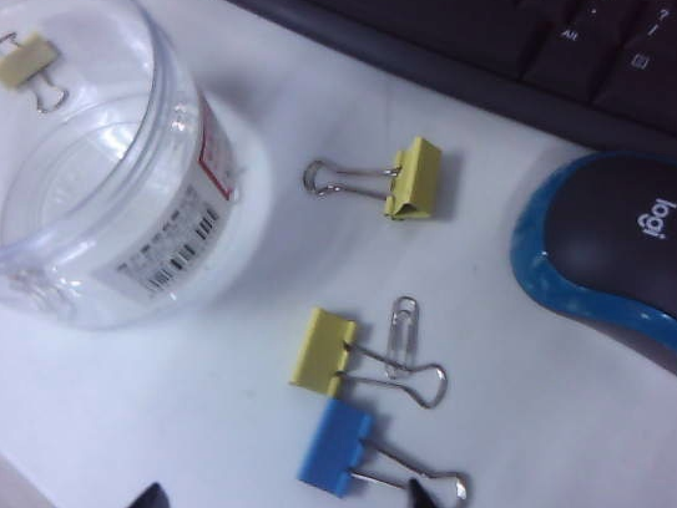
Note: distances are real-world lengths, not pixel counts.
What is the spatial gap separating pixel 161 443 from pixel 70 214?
3.27 inches

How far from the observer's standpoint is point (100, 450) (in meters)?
0.188

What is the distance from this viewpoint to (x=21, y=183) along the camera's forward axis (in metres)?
0.230

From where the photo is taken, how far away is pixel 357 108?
8.58 inches

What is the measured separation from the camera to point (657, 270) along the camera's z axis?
14.4 cm

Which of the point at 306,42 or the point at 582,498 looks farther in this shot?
the point at 306,42

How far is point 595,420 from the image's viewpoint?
16.6 centimetres

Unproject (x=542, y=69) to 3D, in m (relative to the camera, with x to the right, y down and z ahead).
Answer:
(0.067, -0.061, 0.188)

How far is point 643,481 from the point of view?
15.9 centimetres

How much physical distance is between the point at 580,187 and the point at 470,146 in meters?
0.051

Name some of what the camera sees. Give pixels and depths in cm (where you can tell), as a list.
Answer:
- mouse (636, 270): 14.6 cm
- paperclip (404, 333): 18.5 cm
- round transparent plastic box (87, 159)
- blue clip (338, 446): 17.0 cm

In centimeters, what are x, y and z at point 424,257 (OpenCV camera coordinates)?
(2.9, 0.1, 19.3)

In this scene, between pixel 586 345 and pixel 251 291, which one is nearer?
pixel 586 345

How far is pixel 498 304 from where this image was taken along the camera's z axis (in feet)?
0.601

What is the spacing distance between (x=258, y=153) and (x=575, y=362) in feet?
0.437

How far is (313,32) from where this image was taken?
0.222 meters

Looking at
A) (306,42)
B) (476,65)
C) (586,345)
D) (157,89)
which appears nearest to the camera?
(157,89)
